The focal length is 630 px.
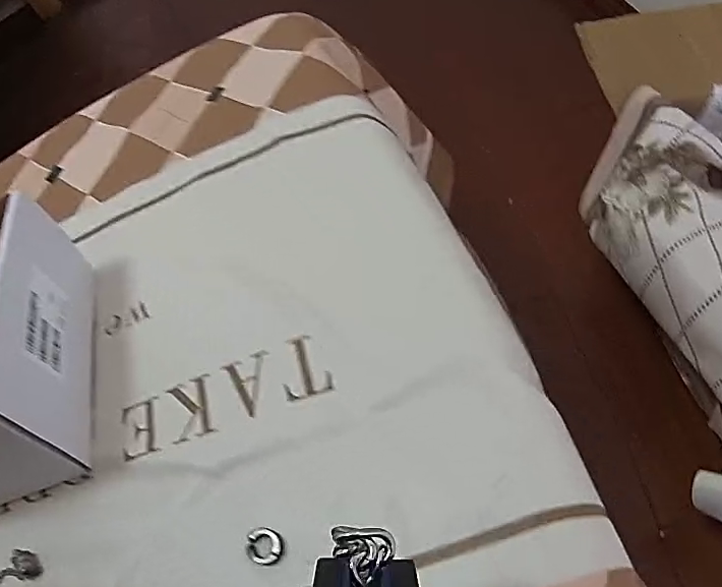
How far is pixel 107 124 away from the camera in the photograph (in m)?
0.396

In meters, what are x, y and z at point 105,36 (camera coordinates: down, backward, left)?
(-0.744, -1.545, 0.694)

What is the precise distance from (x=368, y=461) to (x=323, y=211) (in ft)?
0.408

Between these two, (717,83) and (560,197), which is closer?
(717,83)

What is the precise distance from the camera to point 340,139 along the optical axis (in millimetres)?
318

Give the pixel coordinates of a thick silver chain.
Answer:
(364, 545)

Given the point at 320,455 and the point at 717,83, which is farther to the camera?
the point at 717,83

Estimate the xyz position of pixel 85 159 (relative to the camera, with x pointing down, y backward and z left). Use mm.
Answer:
(-95, -380, 178)

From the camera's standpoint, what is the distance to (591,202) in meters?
0.643

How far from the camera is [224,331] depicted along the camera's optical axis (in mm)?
268

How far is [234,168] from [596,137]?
2.353ft

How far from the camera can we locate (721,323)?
463 millimetres

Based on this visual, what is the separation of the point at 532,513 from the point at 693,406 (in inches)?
21.09

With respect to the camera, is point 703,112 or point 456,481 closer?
point 456,481

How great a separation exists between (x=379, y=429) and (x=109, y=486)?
0.390 feet

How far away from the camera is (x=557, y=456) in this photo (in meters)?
0.204

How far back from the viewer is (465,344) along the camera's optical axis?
0.773 feet

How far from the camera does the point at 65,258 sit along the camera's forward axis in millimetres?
285
